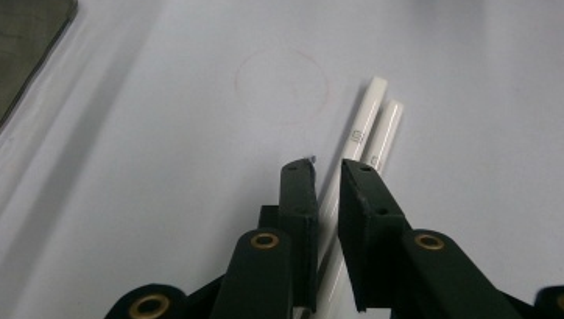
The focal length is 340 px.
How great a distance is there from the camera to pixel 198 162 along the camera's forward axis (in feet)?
0.415

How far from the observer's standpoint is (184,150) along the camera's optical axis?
0.128 meters

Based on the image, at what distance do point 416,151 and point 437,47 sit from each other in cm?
6.1

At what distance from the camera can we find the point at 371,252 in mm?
66

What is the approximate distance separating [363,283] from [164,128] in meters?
0.095

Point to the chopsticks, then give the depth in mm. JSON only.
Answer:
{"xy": [363, 136], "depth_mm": 137}

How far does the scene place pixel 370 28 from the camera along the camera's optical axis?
6.44 inches

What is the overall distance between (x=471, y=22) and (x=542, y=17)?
1.81 inches

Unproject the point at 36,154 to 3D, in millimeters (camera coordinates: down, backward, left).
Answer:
(-2, -122, 86)

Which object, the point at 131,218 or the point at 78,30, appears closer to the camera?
the point at 131,218

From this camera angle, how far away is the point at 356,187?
7.9 cm

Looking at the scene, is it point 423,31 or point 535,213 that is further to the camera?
point 423,31

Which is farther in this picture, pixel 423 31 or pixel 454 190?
pixel 423 31

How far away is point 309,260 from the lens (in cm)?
7.0

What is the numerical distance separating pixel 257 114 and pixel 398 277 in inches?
3.55

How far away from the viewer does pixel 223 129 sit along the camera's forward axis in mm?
133

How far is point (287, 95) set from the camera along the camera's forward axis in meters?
0.143

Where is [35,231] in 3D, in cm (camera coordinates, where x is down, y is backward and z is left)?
(2.3, -11.2, 8.0)
